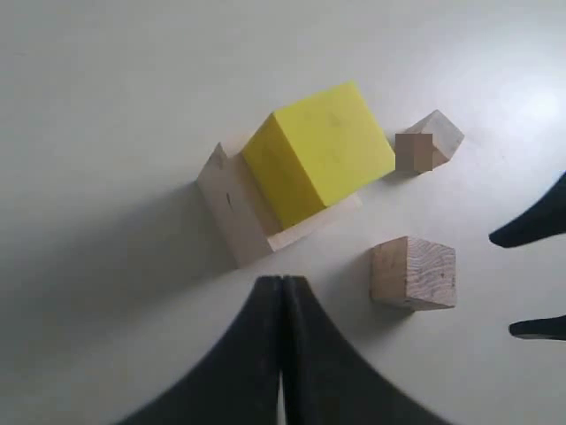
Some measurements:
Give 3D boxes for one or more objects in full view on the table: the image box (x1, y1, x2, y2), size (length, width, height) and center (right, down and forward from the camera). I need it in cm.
wooden block: [370, 236, 456, 310]; [5.2, 5.1, 4.9]; [10.7, 5.5, 37.6] cm

